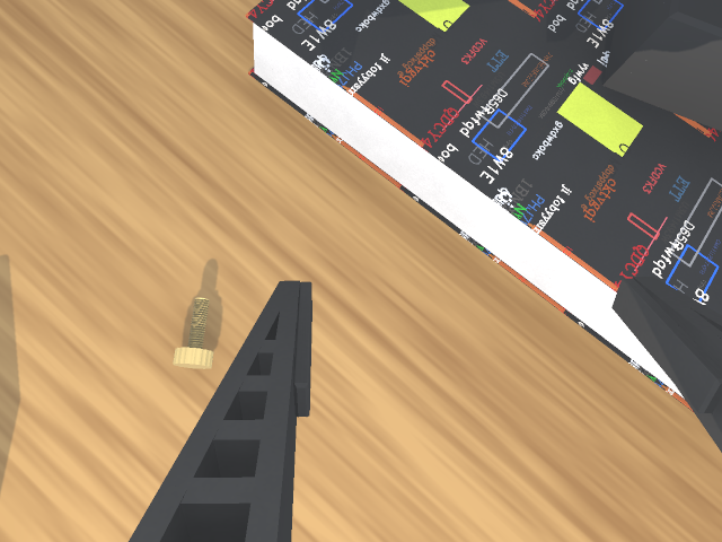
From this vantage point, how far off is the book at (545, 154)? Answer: 6.8 in.
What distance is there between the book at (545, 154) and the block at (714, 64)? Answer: 2.2 in.
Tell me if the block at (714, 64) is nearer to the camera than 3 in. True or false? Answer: False.
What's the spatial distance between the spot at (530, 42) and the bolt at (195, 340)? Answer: 6.2 in.
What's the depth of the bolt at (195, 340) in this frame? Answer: 6.1 in.
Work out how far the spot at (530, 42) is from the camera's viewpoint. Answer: 7.4 in.
